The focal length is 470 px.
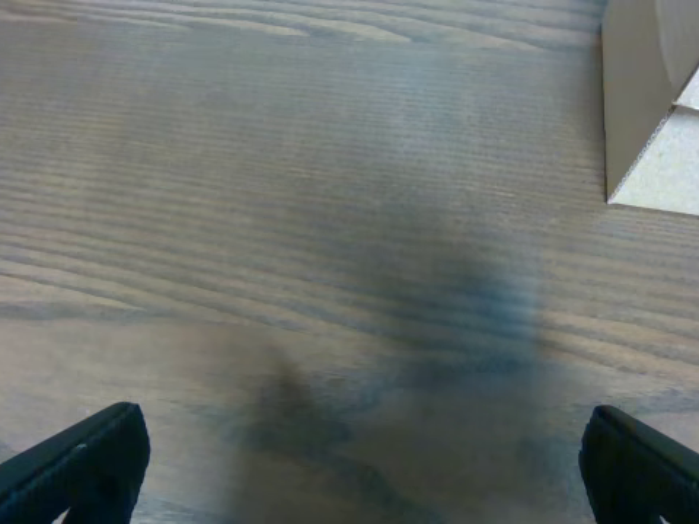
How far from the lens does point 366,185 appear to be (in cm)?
22.3

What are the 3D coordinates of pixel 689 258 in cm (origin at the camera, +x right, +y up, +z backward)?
(14.3, 0.2, -19.4)

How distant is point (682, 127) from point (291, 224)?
0.16 m

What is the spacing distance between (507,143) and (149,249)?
17.6cm

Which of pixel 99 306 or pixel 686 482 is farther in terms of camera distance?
pixel 99 306

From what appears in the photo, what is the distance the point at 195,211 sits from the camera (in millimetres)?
223

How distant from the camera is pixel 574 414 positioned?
0.17 m

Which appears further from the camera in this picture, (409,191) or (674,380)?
(409,191)

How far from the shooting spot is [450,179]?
8.74 inches

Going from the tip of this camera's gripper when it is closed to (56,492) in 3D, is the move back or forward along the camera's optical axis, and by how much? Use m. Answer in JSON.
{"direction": "back", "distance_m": 0.025}

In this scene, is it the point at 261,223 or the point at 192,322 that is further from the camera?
the point at 261,223

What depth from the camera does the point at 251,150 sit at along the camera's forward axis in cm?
23.9

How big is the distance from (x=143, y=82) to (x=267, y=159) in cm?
9.7

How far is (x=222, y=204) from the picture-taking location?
22.4 cm

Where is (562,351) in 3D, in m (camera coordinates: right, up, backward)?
(0.082, -0.035, -0.180)

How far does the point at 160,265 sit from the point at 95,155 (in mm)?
81

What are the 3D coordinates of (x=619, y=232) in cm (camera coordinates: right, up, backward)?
(11.8, 1.3, -20.3)

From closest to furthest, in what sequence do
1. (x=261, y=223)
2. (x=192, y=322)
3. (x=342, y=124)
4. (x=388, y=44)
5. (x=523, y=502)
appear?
(x=523, y=502), (x=192, y=322), (x=261, y=223), (x=342, y=124), (x=388, y=44)

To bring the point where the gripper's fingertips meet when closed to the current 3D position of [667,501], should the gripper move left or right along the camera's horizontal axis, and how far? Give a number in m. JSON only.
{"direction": "right", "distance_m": 0.046}

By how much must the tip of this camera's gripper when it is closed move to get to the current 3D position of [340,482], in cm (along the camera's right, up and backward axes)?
(-0.5, -4.3, -6.9)

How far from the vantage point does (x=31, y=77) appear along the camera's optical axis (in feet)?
0.91

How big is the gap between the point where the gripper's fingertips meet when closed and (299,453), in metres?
0.08

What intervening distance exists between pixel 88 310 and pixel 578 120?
24.7 centimetres

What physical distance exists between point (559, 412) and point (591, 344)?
0.101ft

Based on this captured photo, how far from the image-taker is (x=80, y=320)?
0.658 feet

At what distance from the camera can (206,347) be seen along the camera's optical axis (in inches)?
7.51

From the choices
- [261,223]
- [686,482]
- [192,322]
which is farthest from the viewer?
[261,223]
